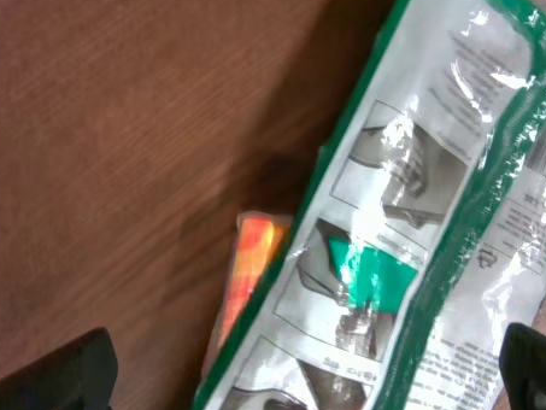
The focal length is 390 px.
1. Identify the one closer to the camera: pixel (347, 146) or pixel (286, 204). Use a full sentence.
Of the two, pixel (347, 146) and pixel (286, 204), the one nearest the camera is pixel (347, 146).
2. Identify the one closer to the camera: pixel (172, 346) or pixel (250, 271). Use a full sentence.
Of the two, pixel (172, 346) and pixel (250, 271), the one nearest the camera is pixel (250, 271).
3. Give me the depth of pixel (334, 250). Use a full sentence.
The range from the camera to pixel (334, 250) is 14.0 cm.
4. Can you measure pixel (250, 271) to pixel (347, 146)? Use a full sentence.
A straight line from pixel (250, 271) to pixel (347, 146) would be 6.0 cm long.
5. How far away from the viewer does pixel (254, 341) sit? Use a full sentence.
The estimated depth of pixel (254, 341) from the camera is 14.6 cm.
6. How far does pixel (430, 82) lie from the point of view of this shot? Use a full sentence.
The distance between the lens and pixel (430, 82) is 14.4 cm.
7. What's the straight distance from pixel (430, 82) over to pixel (334, 250)? Use a full sentence.
Taking depth into account, pixel (430, 82) and pixel (334, 250) are 7.4 cm apart.
